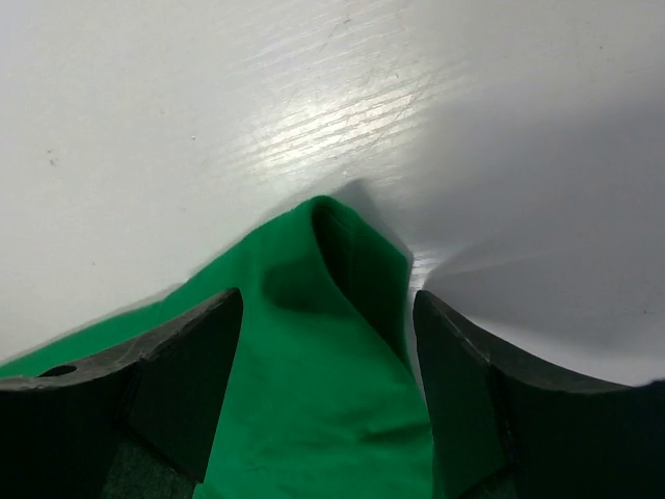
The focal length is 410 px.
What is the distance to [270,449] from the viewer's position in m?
0.210

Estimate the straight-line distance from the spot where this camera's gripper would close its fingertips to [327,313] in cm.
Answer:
1.2

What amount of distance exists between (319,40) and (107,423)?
0.384 ft

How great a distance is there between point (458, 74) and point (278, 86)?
6.1 cm

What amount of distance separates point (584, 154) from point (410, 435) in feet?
0.407

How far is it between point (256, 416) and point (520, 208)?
0.520 feet

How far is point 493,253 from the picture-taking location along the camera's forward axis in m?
0.132

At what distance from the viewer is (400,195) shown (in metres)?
0.137

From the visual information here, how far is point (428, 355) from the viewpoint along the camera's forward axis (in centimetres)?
12.1

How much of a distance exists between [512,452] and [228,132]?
0.461 feet

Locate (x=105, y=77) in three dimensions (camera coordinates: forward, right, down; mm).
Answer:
(173, -101, -73)

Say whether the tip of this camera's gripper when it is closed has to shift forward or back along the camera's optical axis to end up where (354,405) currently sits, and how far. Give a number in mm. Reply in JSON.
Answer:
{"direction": "forward", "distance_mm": 21}

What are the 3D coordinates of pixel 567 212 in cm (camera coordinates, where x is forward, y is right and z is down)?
(11.7, 6.6, -1.0)

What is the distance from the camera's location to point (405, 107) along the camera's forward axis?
12.5 centimetres

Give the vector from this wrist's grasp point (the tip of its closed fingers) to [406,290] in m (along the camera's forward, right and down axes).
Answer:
(0.000, 0.029, -0.003)

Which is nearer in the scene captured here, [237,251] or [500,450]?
[500,450]

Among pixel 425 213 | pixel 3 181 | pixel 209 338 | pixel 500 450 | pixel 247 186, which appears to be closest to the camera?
pixel 500 450

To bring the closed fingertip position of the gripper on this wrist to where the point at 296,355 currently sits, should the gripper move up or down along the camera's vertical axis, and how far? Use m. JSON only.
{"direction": "down", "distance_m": 0.027}

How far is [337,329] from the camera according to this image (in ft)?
0.525

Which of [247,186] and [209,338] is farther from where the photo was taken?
[247,186]

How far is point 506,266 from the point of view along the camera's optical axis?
13.2 cm

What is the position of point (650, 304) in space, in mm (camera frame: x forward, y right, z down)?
(118, 90, 17)

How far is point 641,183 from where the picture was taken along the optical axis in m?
0.107

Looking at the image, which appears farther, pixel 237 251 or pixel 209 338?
pixel 237 251

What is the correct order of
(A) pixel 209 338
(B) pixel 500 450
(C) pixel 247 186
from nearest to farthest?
(B) pixel 500 450, (A) pixel 209 338, (C) pixel 247 186

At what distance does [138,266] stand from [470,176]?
176mm

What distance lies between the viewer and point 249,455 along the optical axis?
0.728 ft
